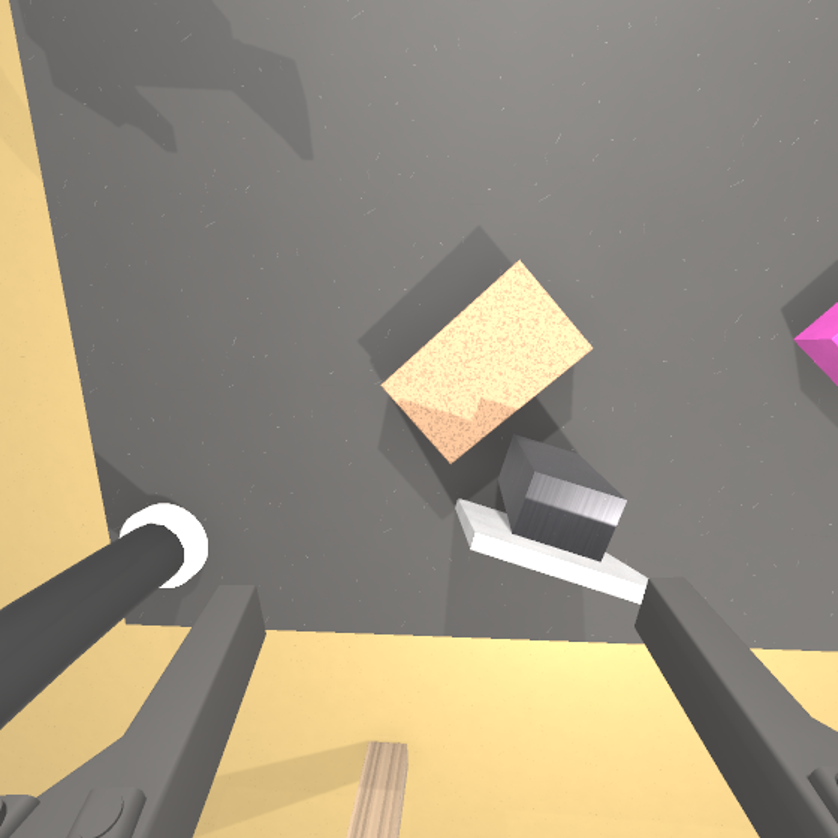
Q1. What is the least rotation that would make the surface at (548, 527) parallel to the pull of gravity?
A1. 90°

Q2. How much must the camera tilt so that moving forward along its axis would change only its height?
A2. 12°

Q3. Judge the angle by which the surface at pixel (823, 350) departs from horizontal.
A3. 90°

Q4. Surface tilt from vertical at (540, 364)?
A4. 90°

